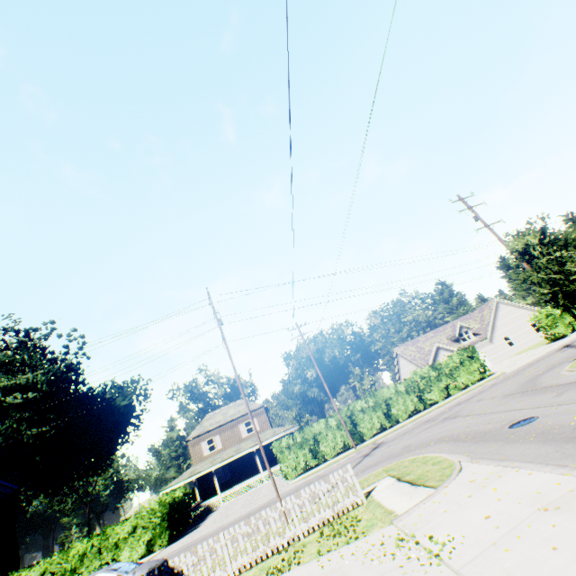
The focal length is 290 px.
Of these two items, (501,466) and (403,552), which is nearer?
(403,552)

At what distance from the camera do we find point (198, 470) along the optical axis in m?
32.7

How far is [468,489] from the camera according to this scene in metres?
7.51

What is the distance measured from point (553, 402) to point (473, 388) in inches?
618

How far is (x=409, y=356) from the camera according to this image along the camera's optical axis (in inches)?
1628

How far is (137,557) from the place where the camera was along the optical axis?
69.7 ft

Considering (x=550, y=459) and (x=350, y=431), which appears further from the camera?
(x=350, y=431)

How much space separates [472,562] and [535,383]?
15.0m

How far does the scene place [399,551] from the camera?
20.5 ft

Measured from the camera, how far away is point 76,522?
79.1m

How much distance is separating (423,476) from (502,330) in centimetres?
4037

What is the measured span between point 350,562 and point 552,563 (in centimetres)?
410

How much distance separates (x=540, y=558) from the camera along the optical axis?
4301 millimetres

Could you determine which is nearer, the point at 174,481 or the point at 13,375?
the point at 174,481

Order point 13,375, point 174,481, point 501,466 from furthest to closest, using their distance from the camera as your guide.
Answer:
point 13,375
point 174,481
point 501,466

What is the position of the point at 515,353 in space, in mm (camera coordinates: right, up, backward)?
(31069, -8921, -39375)

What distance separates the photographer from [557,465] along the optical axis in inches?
259

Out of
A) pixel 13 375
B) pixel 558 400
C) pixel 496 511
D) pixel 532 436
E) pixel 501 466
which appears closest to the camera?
pixel 496 511

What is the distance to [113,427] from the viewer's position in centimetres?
4753

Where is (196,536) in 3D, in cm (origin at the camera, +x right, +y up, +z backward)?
(-631, -1720, -1991)

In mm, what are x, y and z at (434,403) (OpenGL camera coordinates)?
(14750, -11664, -29047)

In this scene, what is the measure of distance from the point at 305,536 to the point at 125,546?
20.3 m

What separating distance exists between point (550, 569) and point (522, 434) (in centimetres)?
691
